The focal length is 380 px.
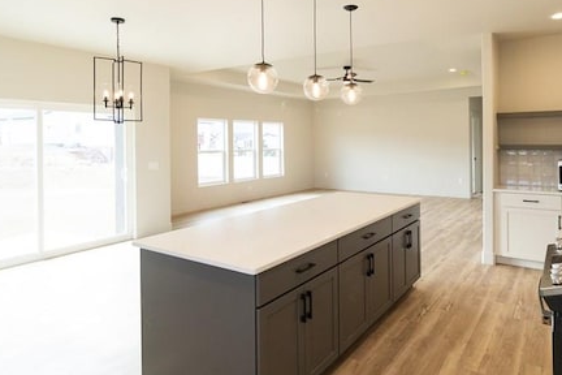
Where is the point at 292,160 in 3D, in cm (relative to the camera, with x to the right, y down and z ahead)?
(34, -78, 1082)

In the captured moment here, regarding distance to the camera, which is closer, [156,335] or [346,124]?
[156,335]

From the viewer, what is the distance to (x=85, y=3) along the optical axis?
11.5 feet

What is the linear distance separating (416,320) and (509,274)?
5.51 feet

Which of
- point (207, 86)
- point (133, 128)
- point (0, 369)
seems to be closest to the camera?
point (0, 369)

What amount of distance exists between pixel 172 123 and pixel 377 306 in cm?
606

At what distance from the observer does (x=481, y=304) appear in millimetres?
3408

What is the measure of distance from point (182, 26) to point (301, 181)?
24.2ft

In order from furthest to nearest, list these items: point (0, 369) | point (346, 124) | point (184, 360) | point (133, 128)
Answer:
point (346, 124)
point (133, 128)
point (0, 369)
point (184, 360)

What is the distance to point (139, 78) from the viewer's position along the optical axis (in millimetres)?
6008

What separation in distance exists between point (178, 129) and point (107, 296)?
460 cm

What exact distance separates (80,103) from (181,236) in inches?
155

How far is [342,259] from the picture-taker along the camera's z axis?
8.20ft

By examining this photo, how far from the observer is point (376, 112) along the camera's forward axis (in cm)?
1013

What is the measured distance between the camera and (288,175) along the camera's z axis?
1072 cm

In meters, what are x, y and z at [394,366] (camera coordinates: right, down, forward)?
(0.75, 1.15, 2.55)

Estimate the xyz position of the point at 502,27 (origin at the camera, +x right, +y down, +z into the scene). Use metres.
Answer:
(2.48, -1.78, 3.96)

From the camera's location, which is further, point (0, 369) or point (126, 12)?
point (126, 12)

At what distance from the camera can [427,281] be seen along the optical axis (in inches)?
157

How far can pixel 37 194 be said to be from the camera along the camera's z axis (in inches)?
205

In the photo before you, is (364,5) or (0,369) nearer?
(0,369)

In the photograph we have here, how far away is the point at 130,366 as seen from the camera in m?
2.73

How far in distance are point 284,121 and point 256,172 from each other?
1664 millimetres
